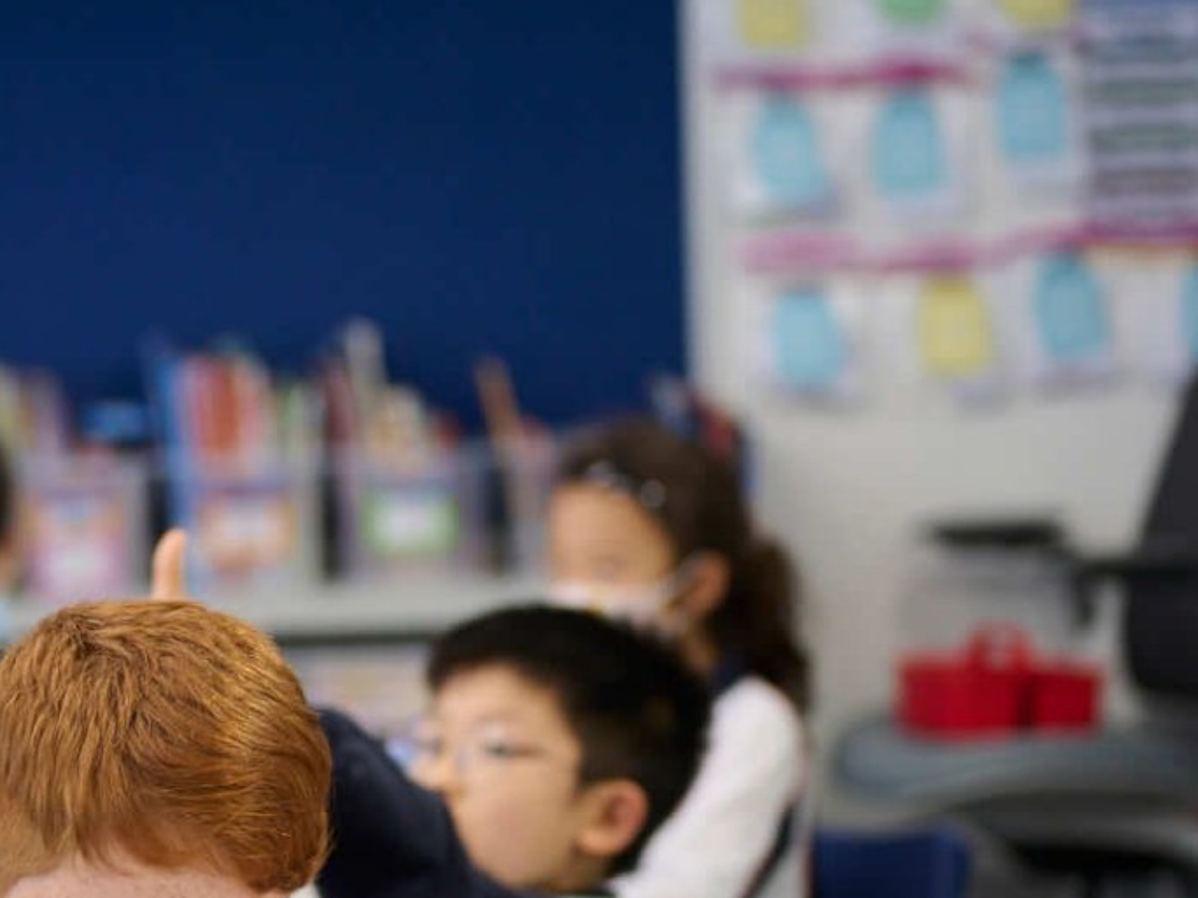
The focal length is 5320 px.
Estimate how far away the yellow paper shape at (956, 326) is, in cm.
989.8
